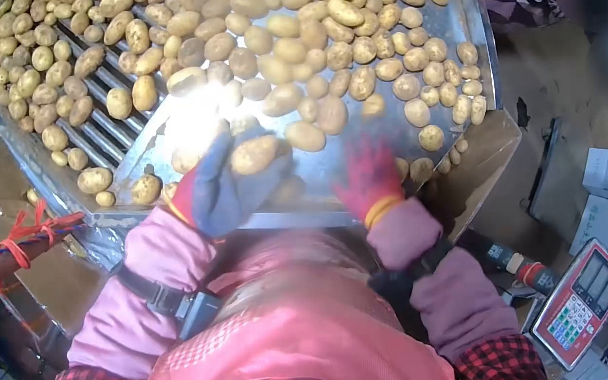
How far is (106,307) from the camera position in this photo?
0.830 feet

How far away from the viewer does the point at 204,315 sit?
1.032 feet

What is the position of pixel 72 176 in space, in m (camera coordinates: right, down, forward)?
(-0.406, -0.027, 0.411)

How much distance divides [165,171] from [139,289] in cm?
22.9

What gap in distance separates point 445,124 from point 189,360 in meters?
0.536

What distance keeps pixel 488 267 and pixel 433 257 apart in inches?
51.85

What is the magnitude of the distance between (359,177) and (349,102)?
13.9 centimetres

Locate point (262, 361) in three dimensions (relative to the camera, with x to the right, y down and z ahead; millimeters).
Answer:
(-24, 100, 153)

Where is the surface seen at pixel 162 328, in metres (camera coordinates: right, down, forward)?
(-0.156, 0.153, 0.280)

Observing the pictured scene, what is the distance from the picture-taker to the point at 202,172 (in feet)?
1.062

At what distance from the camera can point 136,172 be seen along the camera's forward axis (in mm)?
445

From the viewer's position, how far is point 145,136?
1.417 ft

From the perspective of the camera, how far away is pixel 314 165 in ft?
1.621

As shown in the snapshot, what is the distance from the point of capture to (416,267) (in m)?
0.349

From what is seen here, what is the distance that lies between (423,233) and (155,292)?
32.2 cm

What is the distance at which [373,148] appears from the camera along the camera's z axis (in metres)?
0.433

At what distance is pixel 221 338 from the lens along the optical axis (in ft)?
0.710
